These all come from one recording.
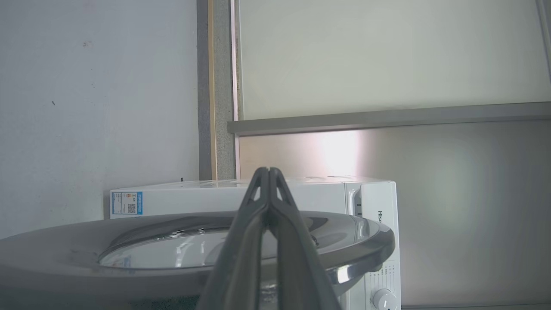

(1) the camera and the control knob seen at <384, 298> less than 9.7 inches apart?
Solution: No
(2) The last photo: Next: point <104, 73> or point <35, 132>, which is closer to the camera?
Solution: Point <35, 132>
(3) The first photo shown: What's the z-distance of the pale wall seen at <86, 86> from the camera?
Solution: Around 24.5 inches
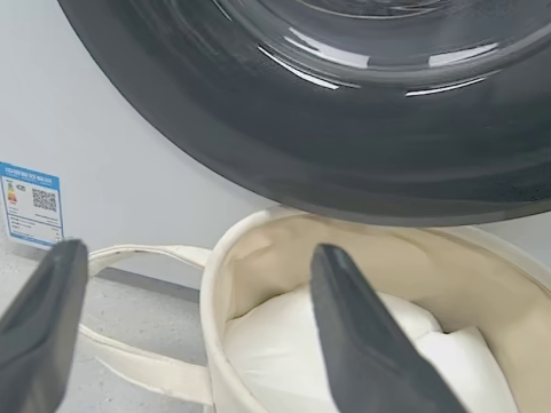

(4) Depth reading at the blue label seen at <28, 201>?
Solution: Around 23.0 inches
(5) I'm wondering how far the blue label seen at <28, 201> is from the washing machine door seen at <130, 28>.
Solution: Around 11.3 inches
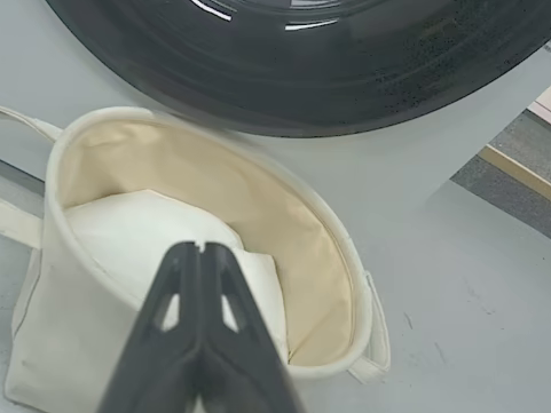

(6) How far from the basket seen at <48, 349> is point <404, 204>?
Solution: Around 15.1 inches
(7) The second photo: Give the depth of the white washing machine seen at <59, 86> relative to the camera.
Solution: Around 18.8 inches
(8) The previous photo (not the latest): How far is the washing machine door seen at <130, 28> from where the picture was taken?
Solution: Around 15.1 inches
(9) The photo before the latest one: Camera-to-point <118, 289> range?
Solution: Around 25.5 inches
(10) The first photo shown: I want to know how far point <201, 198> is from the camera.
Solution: Around 22.7 inches
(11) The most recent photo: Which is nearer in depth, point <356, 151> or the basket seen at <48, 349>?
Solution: The basket seen at <48, 349>
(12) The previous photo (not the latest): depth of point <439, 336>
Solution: Around 20.2 inches
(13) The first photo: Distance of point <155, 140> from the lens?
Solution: Around 36.6 inches
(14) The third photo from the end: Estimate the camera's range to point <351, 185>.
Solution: Around 20.0 inches
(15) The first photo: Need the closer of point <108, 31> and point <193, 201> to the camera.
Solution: Point <193, 201>
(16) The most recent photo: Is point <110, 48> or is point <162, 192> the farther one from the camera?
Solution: Point <162, 192>
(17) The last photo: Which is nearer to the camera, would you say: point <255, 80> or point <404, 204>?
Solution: Point <255, 80>
